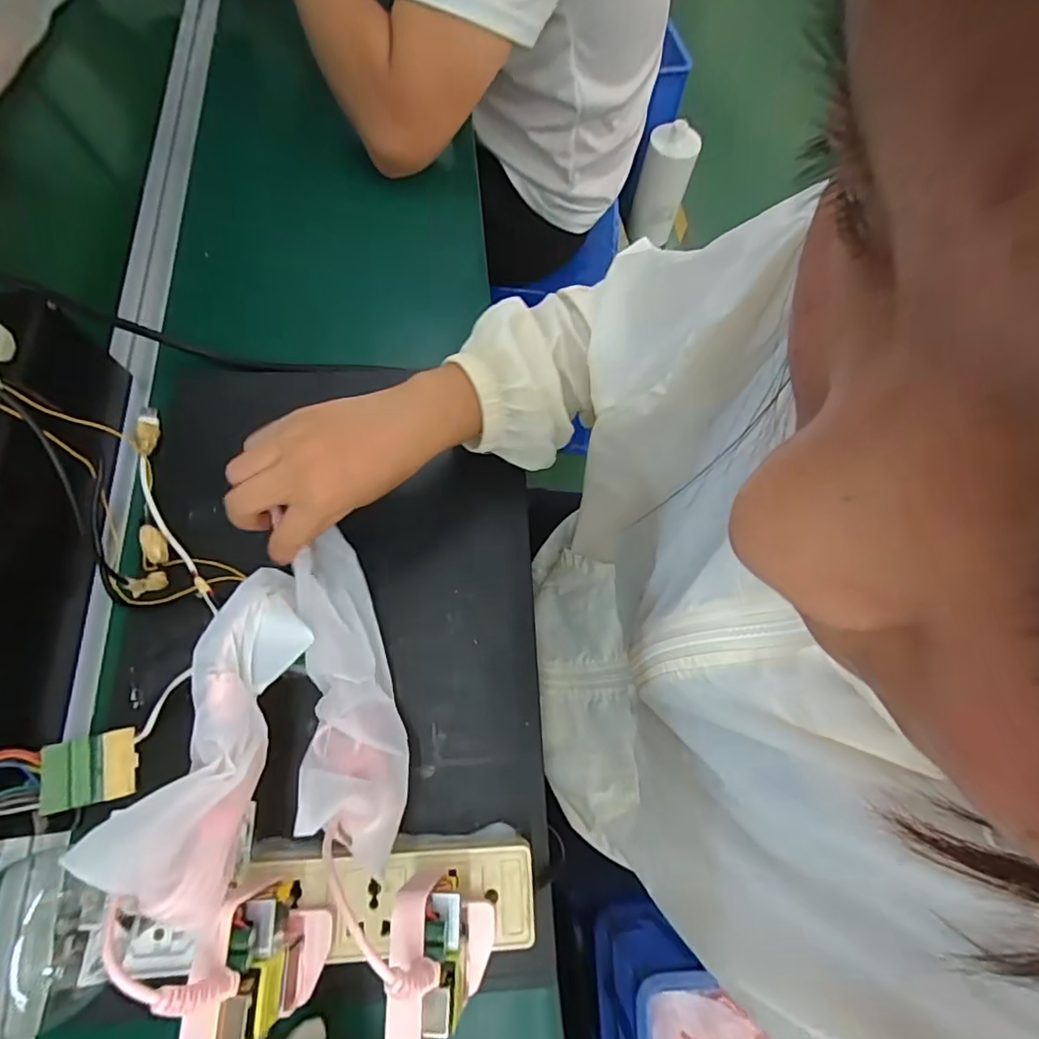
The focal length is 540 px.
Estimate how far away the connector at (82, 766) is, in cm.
34.3
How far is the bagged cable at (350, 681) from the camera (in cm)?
33.1
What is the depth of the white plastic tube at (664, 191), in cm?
141.1
